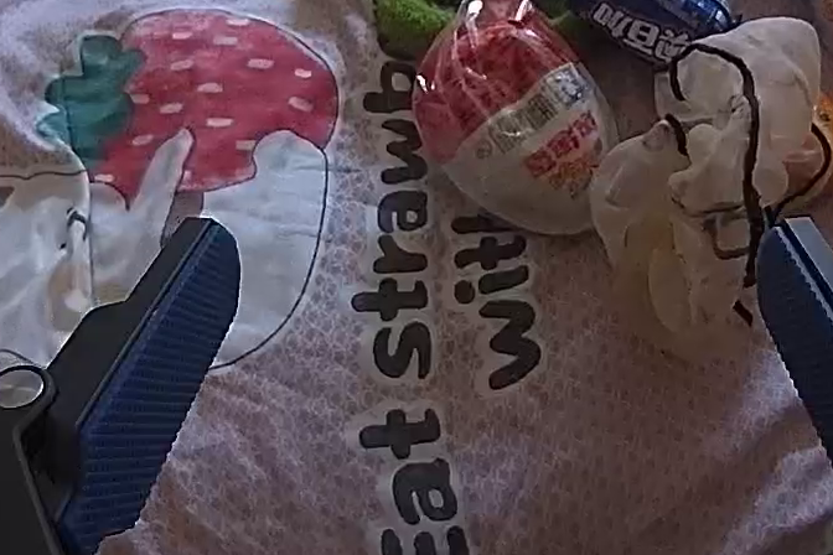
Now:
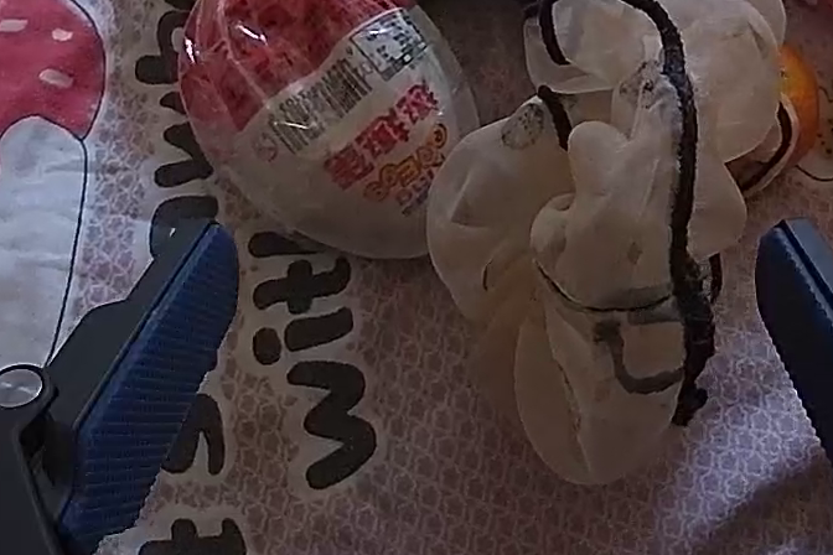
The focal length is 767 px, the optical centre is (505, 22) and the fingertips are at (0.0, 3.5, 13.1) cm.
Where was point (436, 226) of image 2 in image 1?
[597, 202]
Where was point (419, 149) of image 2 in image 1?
[585, 154]
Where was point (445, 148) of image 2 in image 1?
[601, 154]
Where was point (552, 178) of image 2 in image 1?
[675, 164]
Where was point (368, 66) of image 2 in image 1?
[555, 98]
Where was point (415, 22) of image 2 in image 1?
[581, 73]
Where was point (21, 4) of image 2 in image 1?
[266, 48]
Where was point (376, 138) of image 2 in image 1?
[559, 144]
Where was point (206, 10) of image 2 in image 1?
[442, 58]
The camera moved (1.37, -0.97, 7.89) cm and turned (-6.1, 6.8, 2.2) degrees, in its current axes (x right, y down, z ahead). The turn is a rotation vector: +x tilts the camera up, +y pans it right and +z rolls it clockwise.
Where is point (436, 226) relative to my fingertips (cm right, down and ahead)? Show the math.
In image 1: (597, 202)
Lens distortion: small
Corrected for the turn = (597, 202) rotated by (6.1, -6.8, -2.2) degrees = (510, 115)
Shift in y = 115 − 226 = -111 px
Pixels from centre = 115 − 22 = 93 px
Depth = (focal length × move down − pixels from centre × move ahead) / shift = (767 × (-0.97) − 93 × 7.89) / (-111) = (-743.99 − 733.77) / (-111) = -1477.76 / (-111) = 13.3 cm
Right of the camera = (x − centre x) × depth / focal length = (436 − 505) × 13.3 / 767 = -1.2 cm
Down from the camera = (y − centre y) × depth / focal length = (226 − 22) × 13.3 / 767 = 3.5 cm
From the fingertips = (right, down, depth) − fingertips = (-1.2, 3.5, 13.3) − (0.0, 3.5, 13.1) = (-1.2, 0.0, 0.2) cm
Between the fingers? yes
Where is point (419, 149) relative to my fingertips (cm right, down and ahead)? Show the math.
In image 1: (585, 154)
Lens distortion: small
Corrected for the turn = (585, 154) rotated by (6.1, -6.8, -2.2) degrees = (497, 69)
Shift in y = 69 − 149 = -80 px
Pixels from centre = 69 − 22 = 47 px
Depth = (focal length × move down − pixels from centre × move ahead) / shift = (767 × (-0.97) − 47 × 7.89) / (-80) = (-743.99 − 370.83) / (-80) = -1114.82 / (-80) = 13.9 cm
Right of the camera = (x − centre x) × depth / focal length = (419 − 505) × 13.9 / 767 = -1.6 cm
Down from the camera = (y − centre y) × depth / focal length = (149 − 22) × 13.9 / 767 = 2.3 cm
From the fingertips = (right, down, depth) − fingertips = (-1.6, 2.3, 13.9) − (0.0, 3.5, 13.1) = (-1.6, -1.2, 0.8) cm
Between the fingers? maybe
